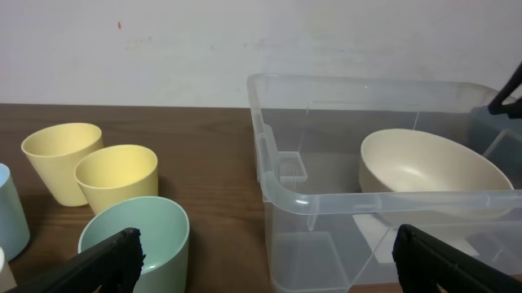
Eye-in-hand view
[request] When the green cup near <151, 214> is pulled away from the light blue cup near <15, 236>, which side of the green cup near <151, 214> goes first, left or right?
[reply] Right
[request] Is 'go left' good advice for getting the gripper to the light blue cup near <15, 236>, judging by the camera view?
[reply] Yes
[request] Suppose the image is mirrored so that its top and bottom trade places. Is the green cup near <151, 214> then on the right or left side?
[reply] Left
